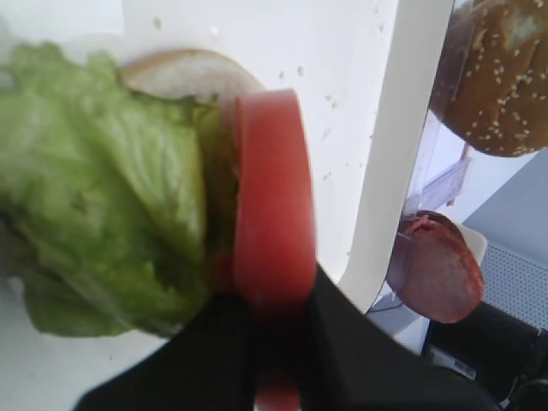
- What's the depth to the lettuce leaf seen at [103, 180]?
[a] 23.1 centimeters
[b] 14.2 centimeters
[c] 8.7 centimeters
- c
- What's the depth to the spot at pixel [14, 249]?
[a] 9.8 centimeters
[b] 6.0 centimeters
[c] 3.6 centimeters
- a
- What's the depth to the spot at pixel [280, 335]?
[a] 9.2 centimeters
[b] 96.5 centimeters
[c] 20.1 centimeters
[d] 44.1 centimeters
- a
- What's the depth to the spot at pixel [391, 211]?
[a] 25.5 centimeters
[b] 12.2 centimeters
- a
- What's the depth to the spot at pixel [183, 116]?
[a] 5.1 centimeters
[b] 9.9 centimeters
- b
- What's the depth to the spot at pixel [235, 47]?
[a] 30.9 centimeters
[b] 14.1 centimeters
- b
